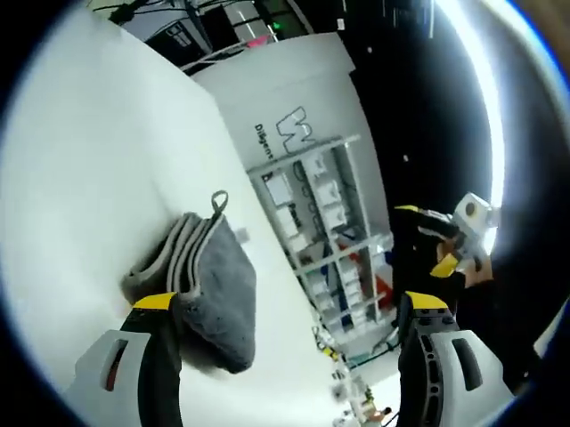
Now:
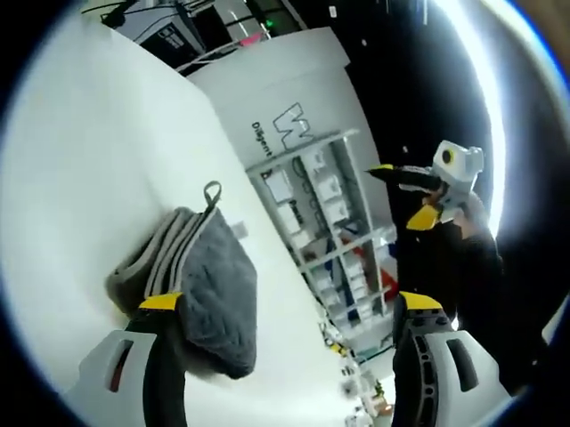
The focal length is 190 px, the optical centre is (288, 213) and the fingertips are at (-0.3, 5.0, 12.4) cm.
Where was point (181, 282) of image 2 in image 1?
[198, 284]
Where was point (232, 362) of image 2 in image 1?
[233, 358]
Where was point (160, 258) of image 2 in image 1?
[174, 261]
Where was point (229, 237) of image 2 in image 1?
[233, 242]
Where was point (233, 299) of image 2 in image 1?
[236, 300]
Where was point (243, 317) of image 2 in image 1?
[244, 317]
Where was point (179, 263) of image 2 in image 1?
[193, 267]
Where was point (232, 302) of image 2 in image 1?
[235, 303]
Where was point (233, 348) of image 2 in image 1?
[236, 345]
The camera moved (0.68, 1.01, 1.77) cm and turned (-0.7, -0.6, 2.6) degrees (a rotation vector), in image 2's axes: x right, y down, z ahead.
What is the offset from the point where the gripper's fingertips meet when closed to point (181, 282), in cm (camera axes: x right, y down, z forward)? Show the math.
Match in image 1: (198, 284)
Lens distortion: too large to triangulate
Depth by eye: about 12.5 cm
Right of the camera: about -8.4 cm
Down from the camera: about 5.5 cm
From the fingertips = (right, down, depth) - fingertips = (-8.4, 5.5, 12.5) - (-0.3, 5.0, 12.4) = (-8.1, 0.5, 0.1) cm
Between the fingers? no
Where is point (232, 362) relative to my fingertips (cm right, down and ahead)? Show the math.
Match in image 1: (233, 358)
Lens distortion: too large to triangulate
Depth by eye: about 13.1 cm
Right of the camera: about -5.3 cm
Down from the camera: about 14.1 cm
From the fingertips = (right, down, depth) - fingertips = (-5.3, 14.1, 13.1) - (-0.3, 5.0, 12.4) = (-5.0, 9.1, 0.7) cm
Between the fingers? no
